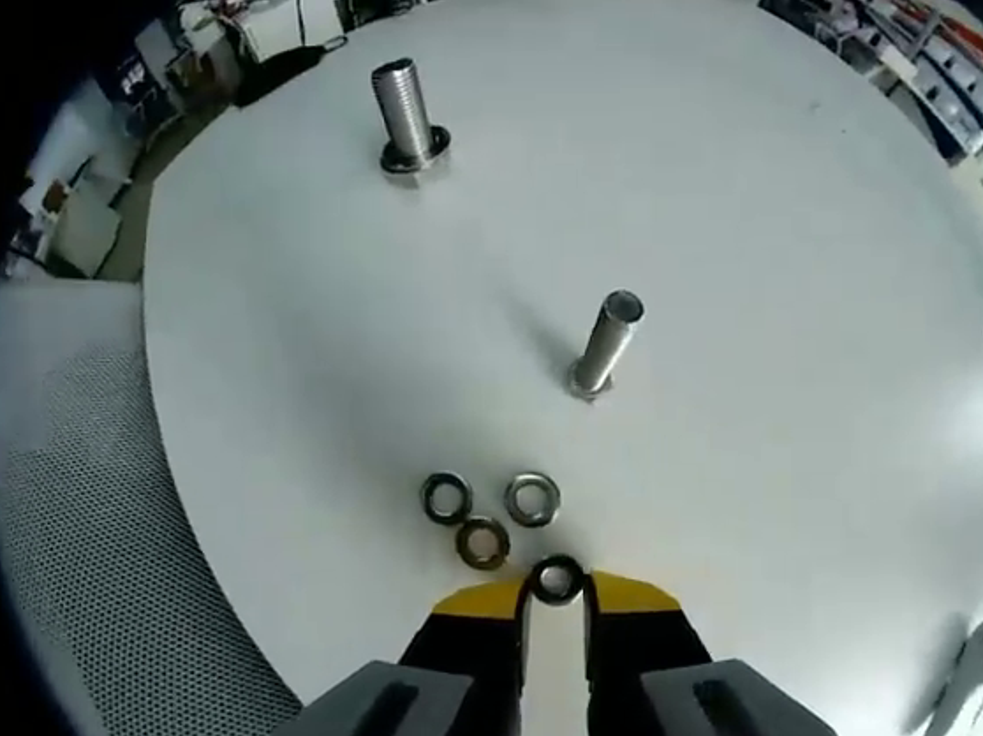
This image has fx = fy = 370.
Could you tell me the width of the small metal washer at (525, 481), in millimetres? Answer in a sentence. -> A grasp on the small metal washer at (525, 481) requires a jaw opening of about 19 mm.
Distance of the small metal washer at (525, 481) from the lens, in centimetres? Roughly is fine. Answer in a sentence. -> The depth of the small metal washer at (525, 481) is 13 cm.
